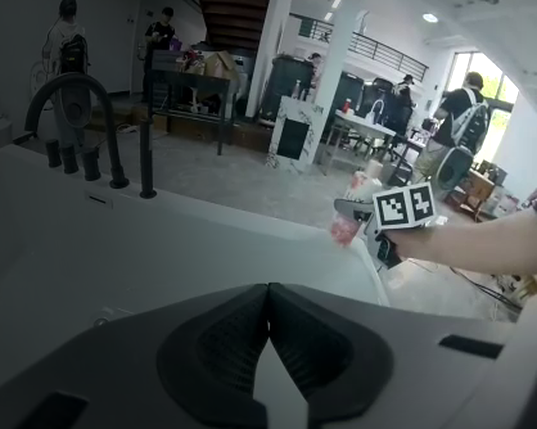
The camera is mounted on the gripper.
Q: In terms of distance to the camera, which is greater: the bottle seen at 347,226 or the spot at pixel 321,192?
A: The spot at pixel 321,192.
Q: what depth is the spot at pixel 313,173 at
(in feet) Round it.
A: Roughly 8 ft.
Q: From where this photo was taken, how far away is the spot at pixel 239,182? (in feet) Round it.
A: Roughly 6 ft.
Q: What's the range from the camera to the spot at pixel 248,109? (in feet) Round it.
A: Roughly 8 ft.
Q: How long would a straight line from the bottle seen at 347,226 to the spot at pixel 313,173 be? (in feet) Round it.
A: Roughly 7 ft.
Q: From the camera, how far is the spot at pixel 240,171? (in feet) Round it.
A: Roughly 6 ft.
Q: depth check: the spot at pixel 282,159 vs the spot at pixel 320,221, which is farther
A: The spot at pixel 282,159.
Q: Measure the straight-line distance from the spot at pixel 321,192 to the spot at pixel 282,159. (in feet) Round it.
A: Roughly 2 ft.
